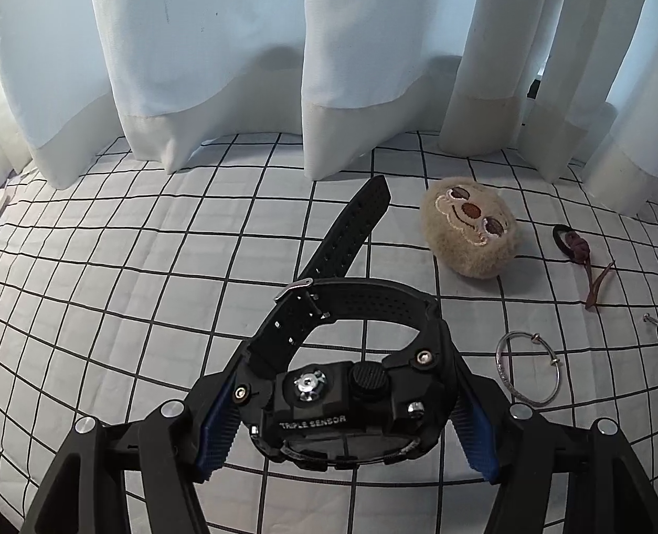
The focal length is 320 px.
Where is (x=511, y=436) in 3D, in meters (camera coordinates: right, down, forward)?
(0.046, 0.043, 0.064)

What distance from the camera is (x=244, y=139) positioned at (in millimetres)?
307

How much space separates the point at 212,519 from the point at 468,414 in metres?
0.151

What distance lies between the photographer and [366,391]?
0.229 ft

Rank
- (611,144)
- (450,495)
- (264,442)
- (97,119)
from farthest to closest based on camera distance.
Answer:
(97,119), (611,144), (450,495), (264,442)

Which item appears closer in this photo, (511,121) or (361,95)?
(361,95)

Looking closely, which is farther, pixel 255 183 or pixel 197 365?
pixel 255 183

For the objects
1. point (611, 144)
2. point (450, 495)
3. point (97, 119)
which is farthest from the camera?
point (97, 119)

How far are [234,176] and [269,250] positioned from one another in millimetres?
93

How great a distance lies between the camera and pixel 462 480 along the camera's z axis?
138mm

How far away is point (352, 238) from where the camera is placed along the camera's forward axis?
5.71 inches

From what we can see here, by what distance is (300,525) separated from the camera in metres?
0.129

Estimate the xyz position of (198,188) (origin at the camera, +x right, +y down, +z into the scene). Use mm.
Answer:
(-118, -70, 267)

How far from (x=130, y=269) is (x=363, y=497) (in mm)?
227

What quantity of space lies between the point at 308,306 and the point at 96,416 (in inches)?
7.03

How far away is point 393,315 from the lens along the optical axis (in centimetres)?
11.6

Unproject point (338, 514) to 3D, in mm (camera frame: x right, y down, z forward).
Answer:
(3, 130, 133)

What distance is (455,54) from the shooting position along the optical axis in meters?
0.242

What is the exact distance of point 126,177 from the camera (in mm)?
283

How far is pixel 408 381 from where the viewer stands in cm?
7.3

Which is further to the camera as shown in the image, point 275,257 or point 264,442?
point 275,257

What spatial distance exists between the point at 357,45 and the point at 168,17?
5.78 inches

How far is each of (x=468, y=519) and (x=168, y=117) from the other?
1.187 ft
